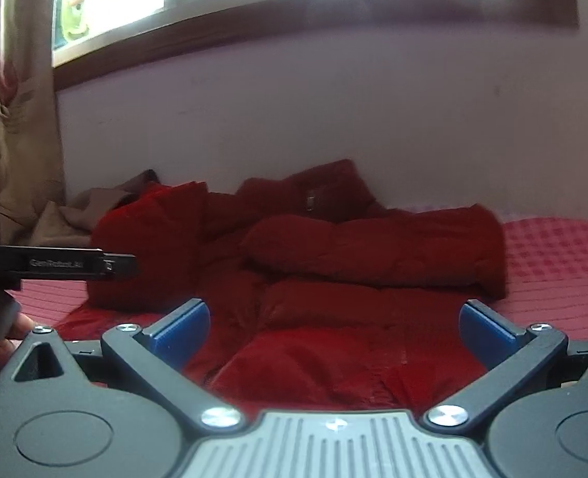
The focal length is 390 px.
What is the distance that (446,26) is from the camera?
1.509 ft

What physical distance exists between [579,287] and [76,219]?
0.872 meters

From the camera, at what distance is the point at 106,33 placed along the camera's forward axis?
2.187ft

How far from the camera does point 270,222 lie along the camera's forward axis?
20.37 inches

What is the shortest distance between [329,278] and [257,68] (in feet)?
1.209

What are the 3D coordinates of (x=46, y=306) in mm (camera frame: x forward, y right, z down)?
(518, -397, 108)

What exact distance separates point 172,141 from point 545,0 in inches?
26.42

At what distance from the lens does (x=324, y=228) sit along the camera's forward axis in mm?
509

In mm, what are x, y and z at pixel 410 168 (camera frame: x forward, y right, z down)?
(565, 176, -107)

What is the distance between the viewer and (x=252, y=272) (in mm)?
467

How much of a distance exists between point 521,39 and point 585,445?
56.7 cm

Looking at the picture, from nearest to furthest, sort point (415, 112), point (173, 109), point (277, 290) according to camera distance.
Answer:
1. point (277, 290)
2. point (415, 112)
3. point (173, 109)

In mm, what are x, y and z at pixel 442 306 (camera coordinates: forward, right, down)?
(354, 143, 67)

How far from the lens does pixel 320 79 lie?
21.93 inches

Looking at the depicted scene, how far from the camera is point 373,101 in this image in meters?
0.544

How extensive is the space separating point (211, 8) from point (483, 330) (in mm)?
675

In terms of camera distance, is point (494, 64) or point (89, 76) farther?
point (89, 76)

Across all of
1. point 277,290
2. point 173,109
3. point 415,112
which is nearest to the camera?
point 277,290

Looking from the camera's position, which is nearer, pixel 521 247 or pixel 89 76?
pixel 521 247

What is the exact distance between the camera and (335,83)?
1.810 feet

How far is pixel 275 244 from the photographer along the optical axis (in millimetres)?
483

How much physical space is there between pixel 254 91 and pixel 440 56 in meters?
0.299

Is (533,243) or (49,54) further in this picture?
(49,54)
